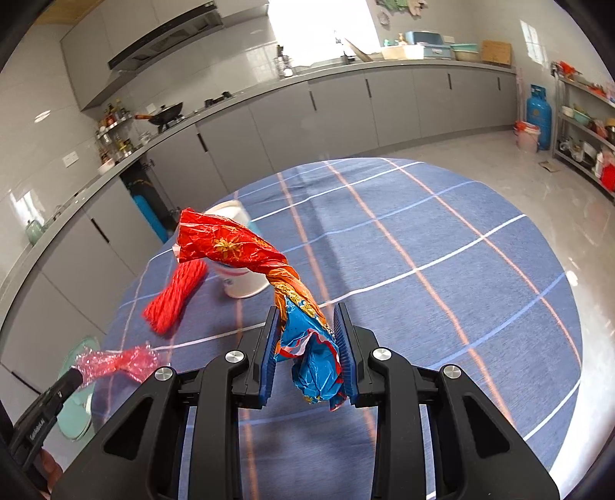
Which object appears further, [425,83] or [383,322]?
[425,83]

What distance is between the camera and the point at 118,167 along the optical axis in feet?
3.268

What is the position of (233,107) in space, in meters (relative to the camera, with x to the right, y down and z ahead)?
(-0.471, -0.960, 1.317)

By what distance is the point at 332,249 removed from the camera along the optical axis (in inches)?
10.37

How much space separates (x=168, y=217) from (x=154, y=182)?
31.9 cm

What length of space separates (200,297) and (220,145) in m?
1.514

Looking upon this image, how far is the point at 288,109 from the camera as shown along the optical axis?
55.30 inches

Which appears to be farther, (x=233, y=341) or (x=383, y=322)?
(x=233, y=341)

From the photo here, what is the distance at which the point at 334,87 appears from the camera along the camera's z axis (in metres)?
1.346

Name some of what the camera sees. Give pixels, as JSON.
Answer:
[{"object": "blue gas cylinder", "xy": [538, 112]}, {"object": "metal shelf rack", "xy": [588, 127]}]

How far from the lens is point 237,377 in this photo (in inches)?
2.67

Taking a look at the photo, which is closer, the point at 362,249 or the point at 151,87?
the point at 362,249

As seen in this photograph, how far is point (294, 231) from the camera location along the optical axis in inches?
12.15

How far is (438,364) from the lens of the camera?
139 millimetres

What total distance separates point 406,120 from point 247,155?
50.54 inches

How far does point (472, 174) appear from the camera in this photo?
1274 millimetres

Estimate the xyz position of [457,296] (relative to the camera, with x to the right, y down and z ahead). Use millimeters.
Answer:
(131, 38, 170)

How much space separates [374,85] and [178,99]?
64.32 inches
